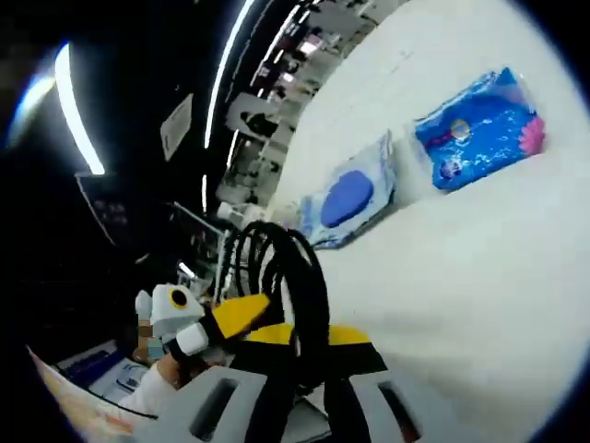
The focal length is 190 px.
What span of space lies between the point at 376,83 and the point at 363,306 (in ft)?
1.397

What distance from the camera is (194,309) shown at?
0.662 feet

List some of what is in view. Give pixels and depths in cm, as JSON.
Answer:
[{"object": "packet", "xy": [348, 198], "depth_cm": 26.1}]

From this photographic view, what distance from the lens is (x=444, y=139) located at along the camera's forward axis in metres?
0.128

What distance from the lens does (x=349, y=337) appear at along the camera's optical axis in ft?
0.269

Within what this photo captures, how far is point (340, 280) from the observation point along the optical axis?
0.241 meters

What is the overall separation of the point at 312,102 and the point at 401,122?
2.908 feet

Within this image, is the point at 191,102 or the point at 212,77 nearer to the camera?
the point at 191,102

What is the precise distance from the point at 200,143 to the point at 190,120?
1.051 metres

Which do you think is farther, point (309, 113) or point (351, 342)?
point (309, 113)

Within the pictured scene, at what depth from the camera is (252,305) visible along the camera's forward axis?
0.140m

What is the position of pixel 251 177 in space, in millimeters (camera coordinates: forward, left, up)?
(4975, 1407, 1413)

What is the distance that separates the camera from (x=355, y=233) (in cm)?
24.3

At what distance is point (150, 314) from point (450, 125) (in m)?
0.377

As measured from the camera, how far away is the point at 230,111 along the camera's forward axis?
3.961 meters

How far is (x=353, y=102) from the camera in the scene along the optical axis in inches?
15.33

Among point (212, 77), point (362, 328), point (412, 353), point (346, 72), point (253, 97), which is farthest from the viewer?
point (253, 97)

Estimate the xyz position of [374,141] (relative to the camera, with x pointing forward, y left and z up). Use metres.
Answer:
(0.263, -0.109, 0.136)
